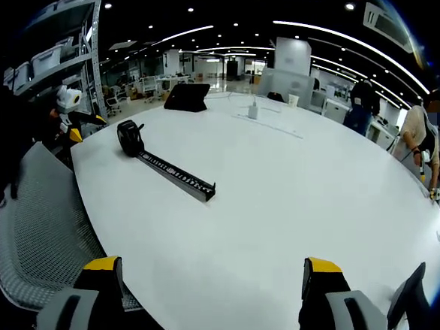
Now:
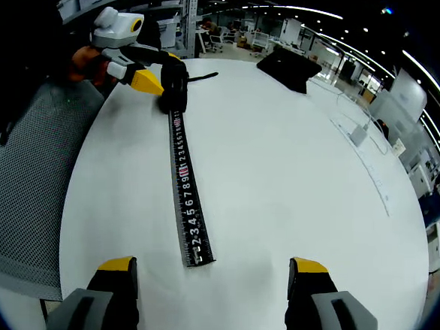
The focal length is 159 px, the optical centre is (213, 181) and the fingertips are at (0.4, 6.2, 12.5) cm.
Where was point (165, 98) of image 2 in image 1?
[129, 148]
